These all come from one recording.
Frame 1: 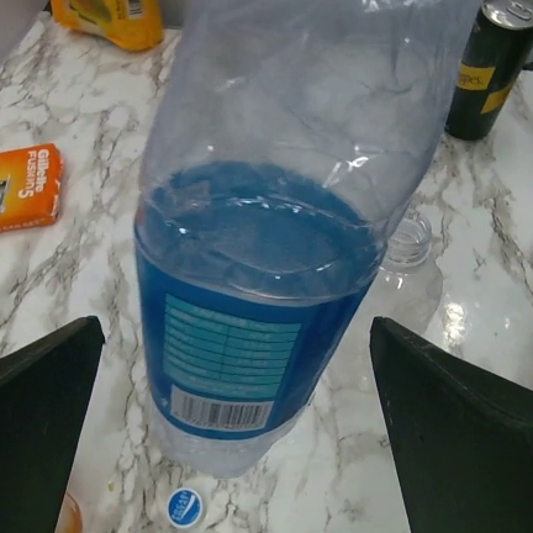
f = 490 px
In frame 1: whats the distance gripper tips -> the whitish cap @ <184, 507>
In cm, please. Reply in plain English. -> It's 27.6 centimeters.
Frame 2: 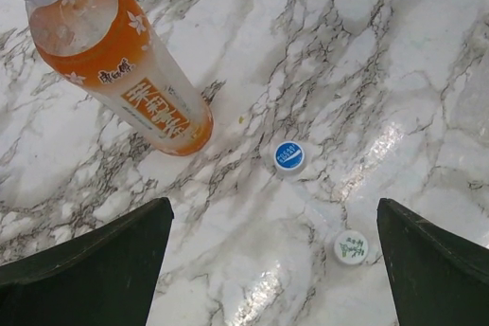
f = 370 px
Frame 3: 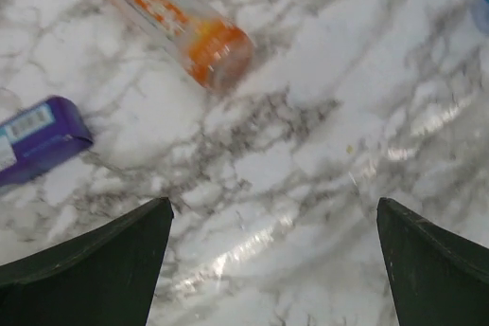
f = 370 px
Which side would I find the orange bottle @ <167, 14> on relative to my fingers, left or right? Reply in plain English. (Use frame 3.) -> Left, judging by the image.
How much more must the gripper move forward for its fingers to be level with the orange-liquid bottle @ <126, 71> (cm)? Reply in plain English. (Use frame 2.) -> 10.4 centimeters from the fingertips.
